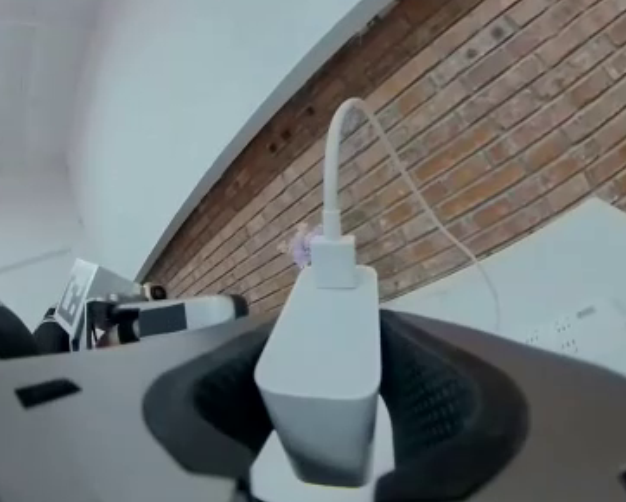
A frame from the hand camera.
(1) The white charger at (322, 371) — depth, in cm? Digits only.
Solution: 8.0
